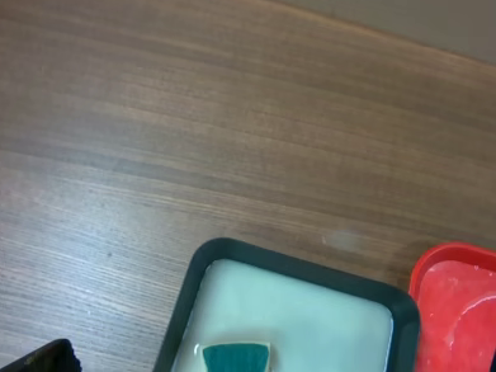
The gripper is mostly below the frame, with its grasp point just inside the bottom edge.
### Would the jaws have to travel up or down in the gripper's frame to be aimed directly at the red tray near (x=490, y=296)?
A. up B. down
B. down

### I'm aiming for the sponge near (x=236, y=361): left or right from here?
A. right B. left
B. left

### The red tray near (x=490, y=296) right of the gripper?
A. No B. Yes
B. Yes

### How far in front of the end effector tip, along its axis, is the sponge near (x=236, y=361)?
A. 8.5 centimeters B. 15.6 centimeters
B. 15.6 centimeters

